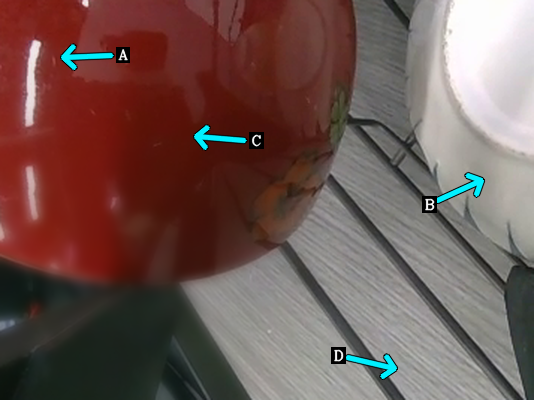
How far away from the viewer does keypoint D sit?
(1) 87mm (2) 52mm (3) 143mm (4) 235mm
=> 4
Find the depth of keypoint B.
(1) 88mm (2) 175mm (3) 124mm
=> 3
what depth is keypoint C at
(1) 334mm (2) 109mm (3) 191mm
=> 2
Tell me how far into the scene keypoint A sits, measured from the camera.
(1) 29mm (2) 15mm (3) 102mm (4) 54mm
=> 3
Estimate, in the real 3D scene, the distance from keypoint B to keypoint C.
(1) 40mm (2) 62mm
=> 2
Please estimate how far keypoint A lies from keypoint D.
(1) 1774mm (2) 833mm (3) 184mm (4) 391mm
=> 3
